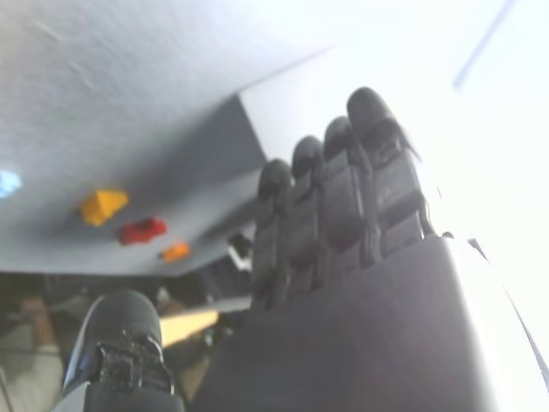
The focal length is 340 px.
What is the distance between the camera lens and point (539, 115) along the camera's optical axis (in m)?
0.361

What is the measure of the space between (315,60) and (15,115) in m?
0.203

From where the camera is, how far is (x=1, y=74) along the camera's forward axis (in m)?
0.183

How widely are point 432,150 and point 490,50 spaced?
8.41 inches

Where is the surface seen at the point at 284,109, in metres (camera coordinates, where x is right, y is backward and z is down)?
(0.008, -0.265, -0.072)

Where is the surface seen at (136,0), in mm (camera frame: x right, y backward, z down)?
(-67, -177, -99)

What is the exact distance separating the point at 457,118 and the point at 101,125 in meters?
0.250

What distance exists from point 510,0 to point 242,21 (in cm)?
26.5

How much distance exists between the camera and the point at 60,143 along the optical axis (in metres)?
0.249

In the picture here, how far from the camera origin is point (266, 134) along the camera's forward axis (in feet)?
0.861

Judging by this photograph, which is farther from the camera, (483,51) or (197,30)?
(483,51)

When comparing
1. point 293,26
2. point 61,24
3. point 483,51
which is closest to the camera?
point 61,24

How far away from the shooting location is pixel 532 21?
12.49 inches

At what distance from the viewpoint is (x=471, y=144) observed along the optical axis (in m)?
0.241

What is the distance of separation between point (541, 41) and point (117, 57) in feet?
1.184

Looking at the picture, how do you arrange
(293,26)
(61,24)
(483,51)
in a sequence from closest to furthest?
(61,24)
(293,26)
(483,51)

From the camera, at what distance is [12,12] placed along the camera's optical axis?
0.158 meters

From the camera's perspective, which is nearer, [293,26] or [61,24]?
[61,24]

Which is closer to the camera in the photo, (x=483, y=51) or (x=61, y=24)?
(x=61, y=24)

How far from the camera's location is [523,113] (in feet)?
1.233

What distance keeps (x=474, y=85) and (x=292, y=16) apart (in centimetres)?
29.0

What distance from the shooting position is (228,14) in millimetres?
207

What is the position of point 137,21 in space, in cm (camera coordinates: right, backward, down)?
(-7.1, -18.8, -9.5)
